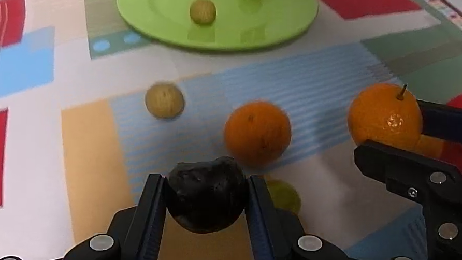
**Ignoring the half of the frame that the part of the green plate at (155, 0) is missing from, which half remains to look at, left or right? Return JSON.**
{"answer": "left"}

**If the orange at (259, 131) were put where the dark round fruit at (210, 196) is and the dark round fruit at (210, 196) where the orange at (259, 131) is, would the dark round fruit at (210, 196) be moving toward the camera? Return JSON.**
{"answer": "no"}

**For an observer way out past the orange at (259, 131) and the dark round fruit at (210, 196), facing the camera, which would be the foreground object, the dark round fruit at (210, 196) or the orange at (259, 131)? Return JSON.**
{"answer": "the orange"}

